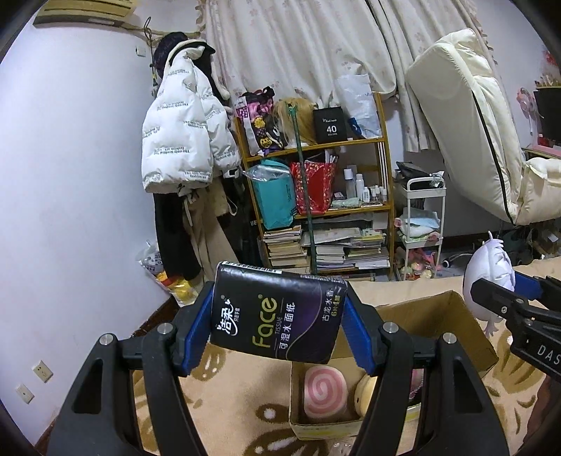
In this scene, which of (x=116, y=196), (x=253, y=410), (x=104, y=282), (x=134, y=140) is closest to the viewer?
(x=253, y=410)

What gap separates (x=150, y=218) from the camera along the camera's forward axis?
3.492 feet

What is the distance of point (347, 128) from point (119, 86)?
1304mm

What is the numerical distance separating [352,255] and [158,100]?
118.7 cm

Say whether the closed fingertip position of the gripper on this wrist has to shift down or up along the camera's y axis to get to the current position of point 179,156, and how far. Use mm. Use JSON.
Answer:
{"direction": "up", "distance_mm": 293}

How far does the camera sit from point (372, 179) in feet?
3.621

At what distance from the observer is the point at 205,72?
2.896ft

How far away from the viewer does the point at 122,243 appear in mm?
896

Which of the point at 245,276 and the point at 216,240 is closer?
the point at 245,276

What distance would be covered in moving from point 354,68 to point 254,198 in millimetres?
848

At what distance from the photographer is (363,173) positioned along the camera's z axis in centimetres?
110.6

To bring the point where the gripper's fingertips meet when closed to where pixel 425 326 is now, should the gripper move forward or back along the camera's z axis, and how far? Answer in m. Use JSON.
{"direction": "forward", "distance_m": 0.125}

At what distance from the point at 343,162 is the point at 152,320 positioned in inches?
55.94

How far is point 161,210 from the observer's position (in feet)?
2.984

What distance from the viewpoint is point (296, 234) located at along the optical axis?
1060mm

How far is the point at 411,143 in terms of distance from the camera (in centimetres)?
92.2

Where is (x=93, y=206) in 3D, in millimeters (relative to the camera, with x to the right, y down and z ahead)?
(-875, -106, 750)

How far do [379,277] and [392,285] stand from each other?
0.696 m

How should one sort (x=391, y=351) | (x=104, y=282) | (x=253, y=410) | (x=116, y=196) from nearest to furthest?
(x=391, y=351) → (x=253, y=410) → (x=104, y=282) → (x=116, y=196)

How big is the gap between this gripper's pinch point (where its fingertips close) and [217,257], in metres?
1.022

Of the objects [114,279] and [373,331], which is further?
[114,279]

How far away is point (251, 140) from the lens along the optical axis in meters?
0.955

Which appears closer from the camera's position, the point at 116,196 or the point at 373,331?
the point at 373,331

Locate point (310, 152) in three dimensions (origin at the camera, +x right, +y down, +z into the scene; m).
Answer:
(0.155, -0.360, 0.965)

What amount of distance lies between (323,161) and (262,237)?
0.486 m

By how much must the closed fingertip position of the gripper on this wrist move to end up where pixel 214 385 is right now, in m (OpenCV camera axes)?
(-0.107, 0.230, 0.154)

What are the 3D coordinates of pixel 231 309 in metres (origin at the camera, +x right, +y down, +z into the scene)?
(-0.022, 0.038, 0.096)
